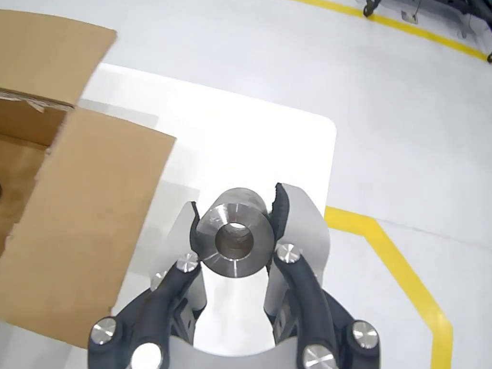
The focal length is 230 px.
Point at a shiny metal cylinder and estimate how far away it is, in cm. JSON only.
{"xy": [236, 243], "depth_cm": 10.2}
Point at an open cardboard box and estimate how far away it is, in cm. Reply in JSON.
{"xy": [84, 210], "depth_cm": 22.6}
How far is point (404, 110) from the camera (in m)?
1.25
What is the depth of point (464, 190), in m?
1.12
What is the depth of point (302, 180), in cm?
40.9
